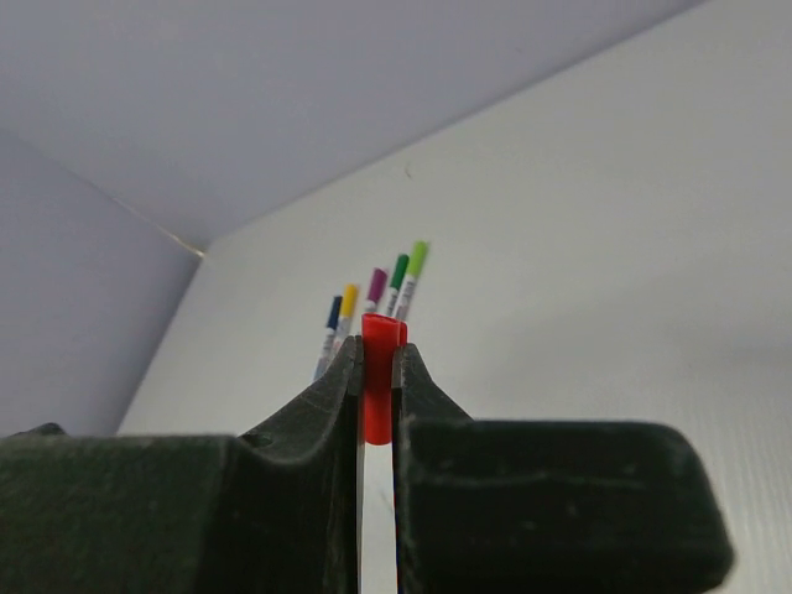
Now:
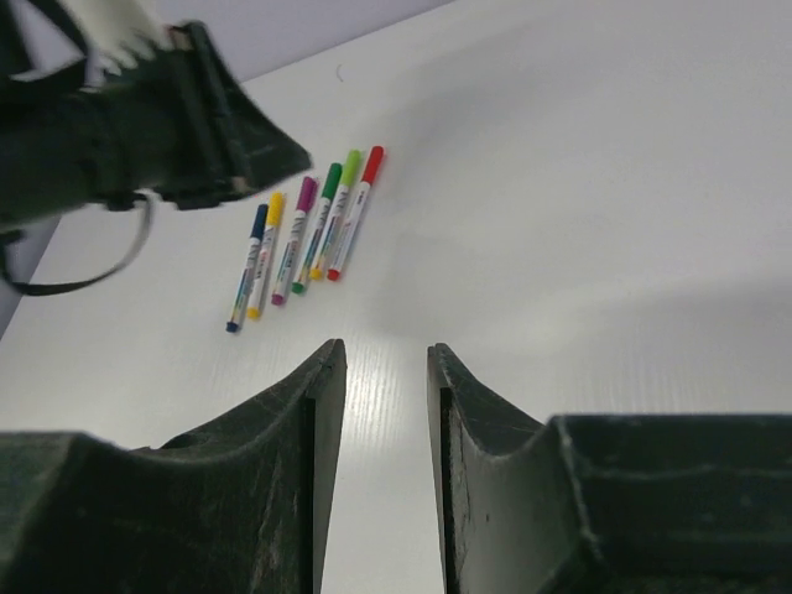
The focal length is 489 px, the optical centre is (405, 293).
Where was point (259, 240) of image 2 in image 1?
[333, 330]
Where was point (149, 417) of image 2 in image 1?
hidden
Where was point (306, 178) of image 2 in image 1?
[376, 270]
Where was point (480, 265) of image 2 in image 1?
[540, 351]
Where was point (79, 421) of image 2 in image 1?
hidden
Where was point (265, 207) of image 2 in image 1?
[339, 298]
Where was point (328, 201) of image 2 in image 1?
[395, 290]
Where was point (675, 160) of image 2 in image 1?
[743, 233]
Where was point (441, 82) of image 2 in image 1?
[500, 172]
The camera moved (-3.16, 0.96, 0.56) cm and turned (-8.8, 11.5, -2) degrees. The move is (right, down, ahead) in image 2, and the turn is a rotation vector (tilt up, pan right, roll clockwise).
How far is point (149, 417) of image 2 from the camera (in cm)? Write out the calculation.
Match in image 1: hidden, so can't triangulate
Estimated depth: about 45.0 cm
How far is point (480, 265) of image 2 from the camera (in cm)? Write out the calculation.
Match in image 1: (540, 351)
Lens distortion: small
Without the rotation = (540, 351) rotated by (8.8, -11.5, 2) degrees = (437, 278)
Parallax in x = 437 - 480 = -43 px
Pixels from centre = 437 - 405 = 32 px
Depth = (focal length * move right - pixels from centre * move ahead) / parallax = (489 * (-3.16) - 32 * 0.56) / (-43) = (-1545.24 - 17.92) / (-43) = -1563.16 / (-43) = 36.4 cm
